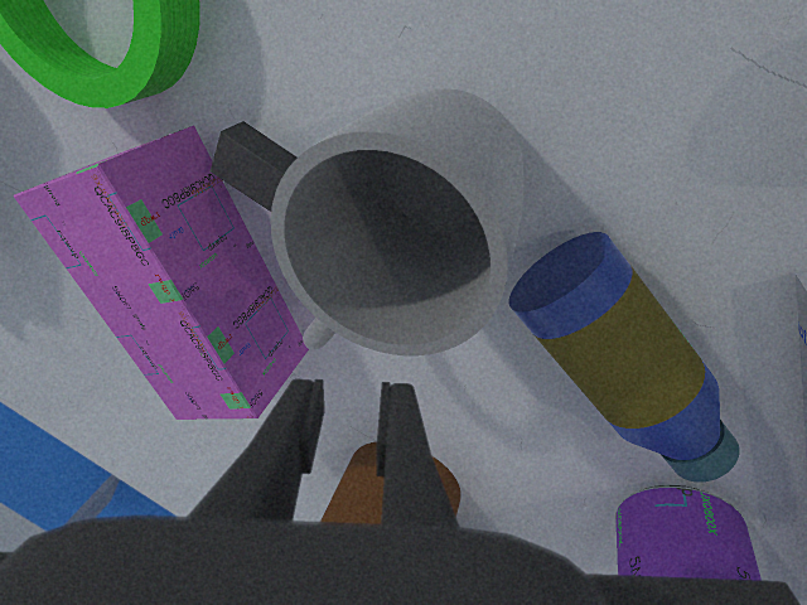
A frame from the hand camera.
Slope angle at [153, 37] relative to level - 1°
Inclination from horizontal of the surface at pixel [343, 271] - 89°
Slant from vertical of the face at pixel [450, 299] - 1°
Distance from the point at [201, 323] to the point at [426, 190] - 121 millimetres
